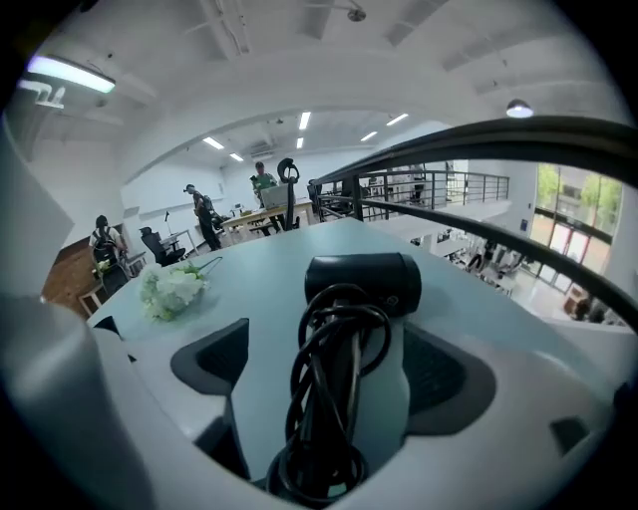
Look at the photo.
camera-to-point (272, 248) minus camera-to-point (382, 273), in millimeters? -> Roughly 302 millimetres.
what depth is point (316, 233) at
(Unit: millimeters) -> Roughly 494 millimetres.
Is it point (213, 255) or point (279, 315) that's farther from the camera? -> Point (213, 255).
Identify whichever of point (444, 284) and point (348, 189) lies farther from the camera. -> Point (348, 189).
Next, the distance between point (279, 315) and point (213, 255). (Unit: millimeters) -> Roughly 462 millimetres.
Determine the distance from point (444, 284) to point (316, 233). (Unit: millimeters) -> Roughly 385 millimetres.
